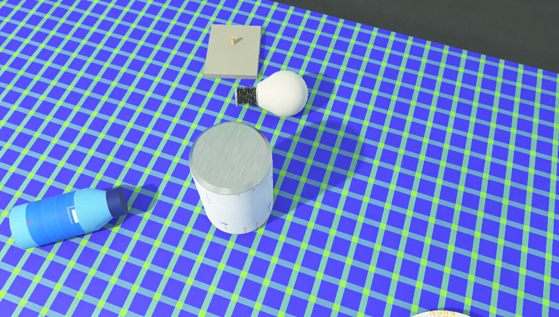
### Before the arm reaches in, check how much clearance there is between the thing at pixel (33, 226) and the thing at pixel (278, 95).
16 cm

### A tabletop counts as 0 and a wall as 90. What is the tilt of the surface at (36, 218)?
14 deg

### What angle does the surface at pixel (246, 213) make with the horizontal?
90 deg

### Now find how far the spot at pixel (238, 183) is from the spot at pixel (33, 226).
21 cm

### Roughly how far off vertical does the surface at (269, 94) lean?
44 deg

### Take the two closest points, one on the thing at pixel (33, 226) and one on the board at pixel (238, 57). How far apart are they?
18 cm

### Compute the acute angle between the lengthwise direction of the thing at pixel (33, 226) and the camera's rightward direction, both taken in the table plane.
17 deg

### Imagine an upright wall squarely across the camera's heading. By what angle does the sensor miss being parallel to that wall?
61 deg

